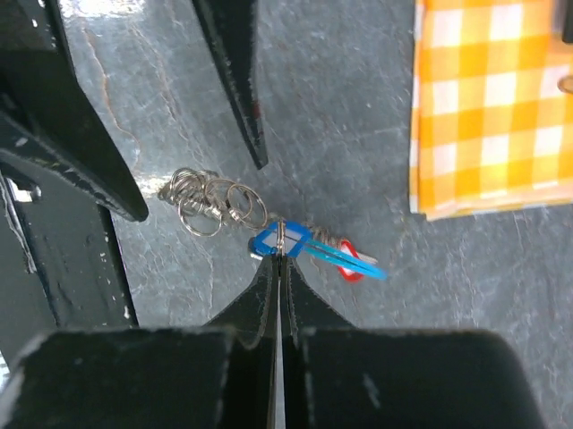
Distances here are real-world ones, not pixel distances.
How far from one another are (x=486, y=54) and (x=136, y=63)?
0.270 metres

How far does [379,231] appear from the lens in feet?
1.054

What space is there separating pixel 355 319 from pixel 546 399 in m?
0.294

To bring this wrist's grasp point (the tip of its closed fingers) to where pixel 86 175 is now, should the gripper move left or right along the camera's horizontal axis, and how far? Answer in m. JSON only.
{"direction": "left", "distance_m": 0.057}

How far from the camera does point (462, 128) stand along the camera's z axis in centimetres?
29.4

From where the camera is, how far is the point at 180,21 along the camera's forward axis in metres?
0.245

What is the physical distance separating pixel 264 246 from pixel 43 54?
0.103m

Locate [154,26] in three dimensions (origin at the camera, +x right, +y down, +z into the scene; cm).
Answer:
(-9.2, -13.3, 24.4)

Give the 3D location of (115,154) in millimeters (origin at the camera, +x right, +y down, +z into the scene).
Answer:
(-61, -22, 125)

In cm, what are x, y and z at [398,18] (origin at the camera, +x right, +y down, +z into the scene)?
(8.7, -15.1, 26.5)

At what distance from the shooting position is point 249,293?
102 millimetres

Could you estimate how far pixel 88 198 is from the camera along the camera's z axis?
10.81 inches

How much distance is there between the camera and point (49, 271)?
0.288 meters

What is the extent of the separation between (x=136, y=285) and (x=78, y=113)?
0.227m

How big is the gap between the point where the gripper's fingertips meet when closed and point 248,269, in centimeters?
17.1

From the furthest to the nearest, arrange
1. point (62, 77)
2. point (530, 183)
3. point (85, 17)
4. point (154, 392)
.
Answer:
1. point (530, 183)
2. point (85, 17)
3. point (62, 77)
4. point (154, 392)

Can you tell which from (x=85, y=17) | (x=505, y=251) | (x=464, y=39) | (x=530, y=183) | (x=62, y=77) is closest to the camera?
(x=62, y=77)

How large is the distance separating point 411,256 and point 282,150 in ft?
0.530

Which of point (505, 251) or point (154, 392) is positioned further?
point (505, 251)

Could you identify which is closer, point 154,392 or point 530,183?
point 154,392

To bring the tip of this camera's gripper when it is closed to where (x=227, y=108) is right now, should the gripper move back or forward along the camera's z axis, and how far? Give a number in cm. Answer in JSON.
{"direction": "forward", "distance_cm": 11.9}

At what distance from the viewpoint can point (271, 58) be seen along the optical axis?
0.261 metres

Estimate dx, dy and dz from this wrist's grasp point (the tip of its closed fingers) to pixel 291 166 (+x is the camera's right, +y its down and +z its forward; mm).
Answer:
(7, -61, 141)

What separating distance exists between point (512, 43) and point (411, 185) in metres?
0.136

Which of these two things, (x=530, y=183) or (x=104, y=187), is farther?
(x=530, y=183)

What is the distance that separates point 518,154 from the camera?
31.1 centimetres

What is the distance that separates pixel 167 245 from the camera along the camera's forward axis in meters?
0.297
